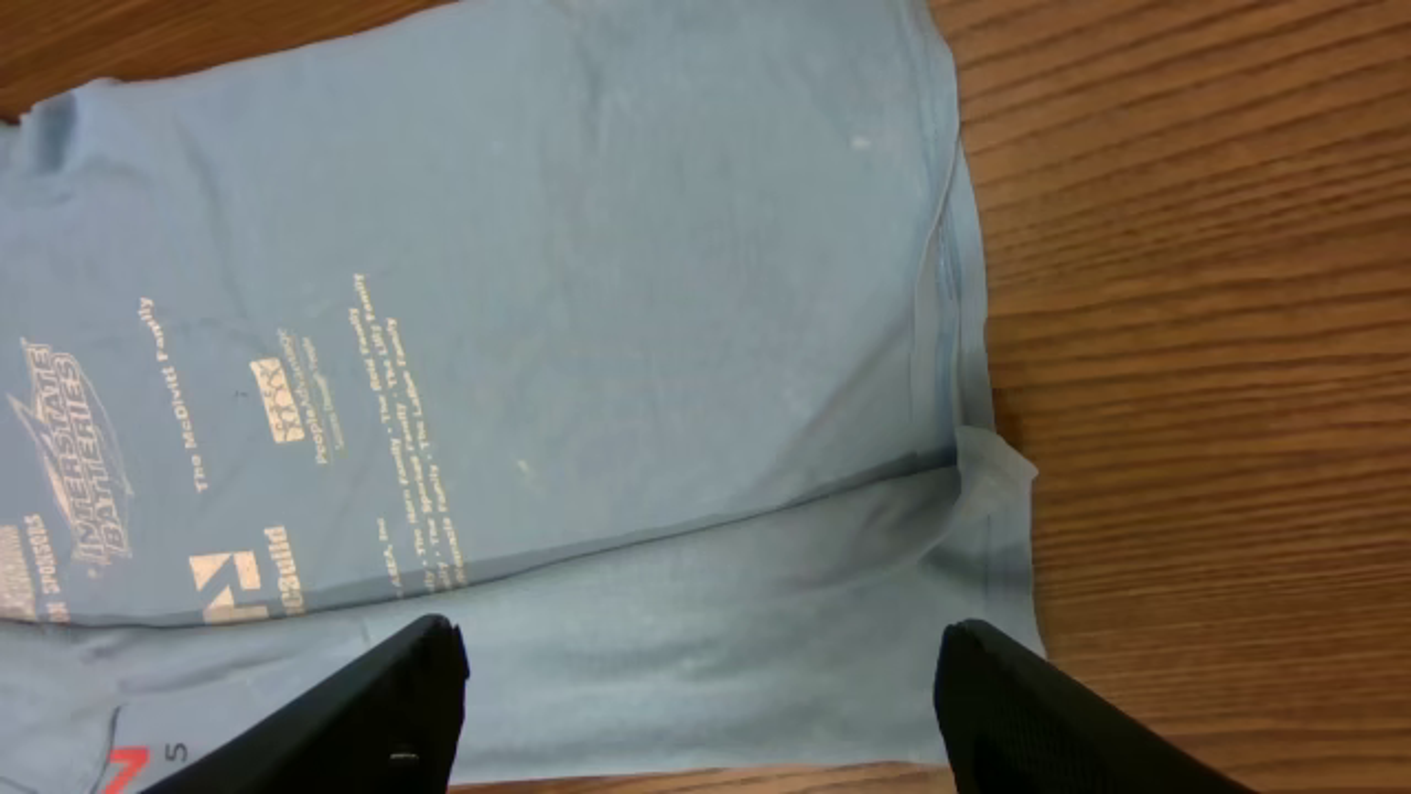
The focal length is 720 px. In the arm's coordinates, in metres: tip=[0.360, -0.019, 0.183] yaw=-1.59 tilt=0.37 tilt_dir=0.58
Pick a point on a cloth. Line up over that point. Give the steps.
Cloth: at (492, 283)
Going straight down, the gripper lands at: (806, 423)
Gap right in the image ≈ -0.135 m
Gap up in the image ≈ 0.055 m
Image right, in the arm's axes = (cos(yaw), sin(yaw)) = (cos(-1.59), sin(-1.59)) = (-0.019, -1.000)
Image up, in the arm's axes = (-sin(yaw), cos(yaw)) = (1.000, -0.019)
Move = gap right × image right + gap up × image up = -0.135 × (-0.019, -1.000) + 0.055 × (1.000, -0.019) = (0.058, 0.134) m
Target = tip + move = (0.360, -0.019) + (0.058, 0.134) = (0.418, 0.115) m
Distance to move = √(0.058² + 0.134²) = 0.146 m
Lined up to begin with (within 0.02 m)? 0.146 ≥ 0.02, so no
